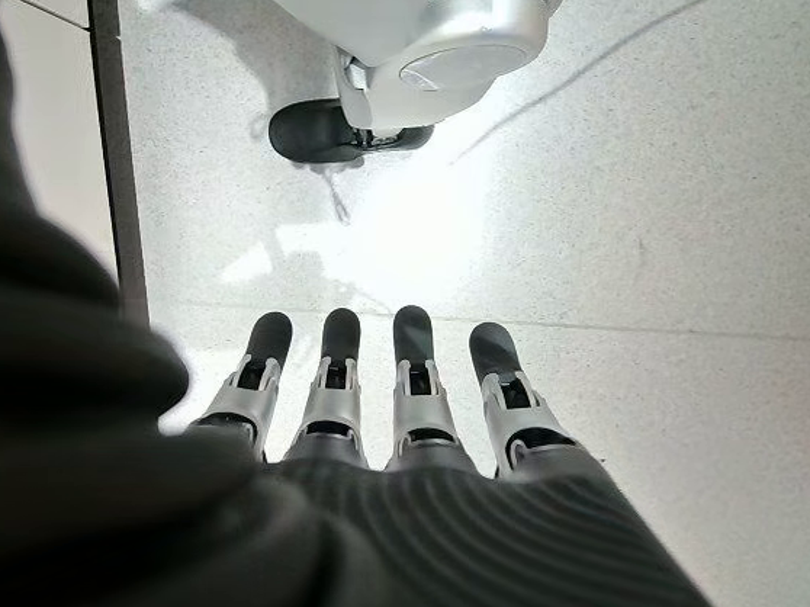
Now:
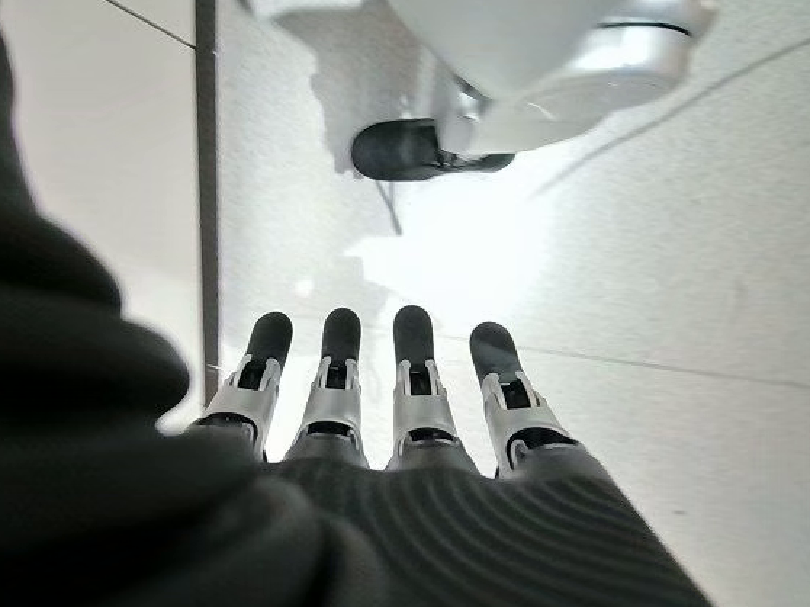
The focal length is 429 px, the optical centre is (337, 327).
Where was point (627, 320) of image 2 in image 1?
[544, 284]
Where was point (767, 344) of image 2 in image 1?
[668, 298]
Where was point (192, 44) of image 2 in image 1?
[86, 27]
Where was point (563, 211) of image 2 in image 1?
[479, 184]
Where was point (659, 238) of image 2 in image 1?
[567, 206]
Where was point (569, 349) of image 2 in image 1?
[495, 316]
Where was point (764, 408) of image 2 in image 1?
[670, 356]
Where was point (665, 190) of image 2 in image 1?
[569, 160]
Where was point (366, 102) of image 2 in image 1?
[281, 83]
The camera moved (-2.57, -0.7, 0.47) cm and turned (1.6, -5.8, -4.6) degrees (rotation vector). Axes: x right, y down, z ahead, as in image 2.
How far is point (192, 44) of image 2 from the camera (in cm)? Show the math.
Same point in image 1: (86, 27)
Lens distortion: small
Corrected for the turn = (86, 27) rotated by (-1.6, 5.8, 4.6) degrees = (167, 42)
Disparity in x = 167 - 192 = -25 px
Pixels from centre = 167 - 337 = -170 px
Depth = (focal length · move right - pixels from centre · move ahead) / disparity = (429 · (-2.57) - (-170) · 0.47) / (-25) = (-1102.53 - (-79.9)) / (-25) = -1022.63 / (-25) = 40.9 cm
